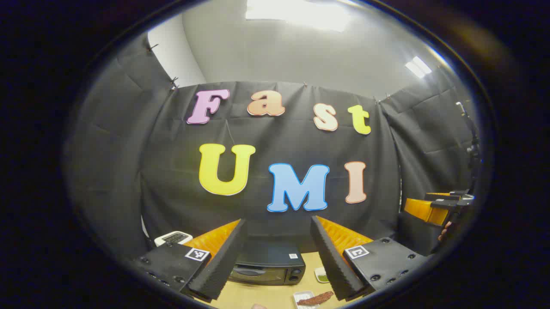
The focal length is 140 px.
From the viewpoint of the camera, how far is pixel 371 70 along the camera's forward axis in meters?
1.313

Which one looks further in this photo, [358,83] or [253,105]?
[358,83]

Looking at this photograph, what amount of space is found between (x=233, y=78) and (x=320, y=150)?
2.205m

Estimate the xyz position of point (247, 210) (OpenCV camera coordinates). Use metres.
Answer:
(-0.153, 0.325, 0.685)

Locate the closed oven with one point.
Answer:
[268, 268]

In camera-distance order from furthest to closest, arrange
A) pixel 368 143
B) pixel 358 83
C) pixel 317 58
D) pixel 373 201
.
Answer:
pixel 358 83
pixel 317 58
pixel 368 143
pixel 373 201

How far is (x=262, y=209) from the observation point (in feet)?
2.277

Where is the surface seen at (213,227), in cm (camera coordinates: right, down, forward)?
(-36.3, 46.5, 64.2)

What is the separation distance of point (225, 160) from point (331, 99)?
949 millimetres

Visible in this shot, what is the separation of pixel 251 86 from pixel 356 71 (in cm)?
179.0

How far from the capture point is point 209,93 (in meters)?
0.888

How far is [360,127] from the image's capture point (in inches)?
35.83

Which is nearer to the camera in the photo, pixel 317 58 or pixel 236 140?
pixel 236 140

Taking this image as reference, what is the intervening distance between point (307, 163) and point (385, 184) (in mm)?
615

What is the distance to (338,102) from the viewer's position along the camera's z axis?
96.1cm

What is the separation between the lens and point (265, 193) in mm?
720

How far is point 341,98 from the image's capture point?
3.202 feet

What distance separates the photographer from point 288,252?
450 millimetres
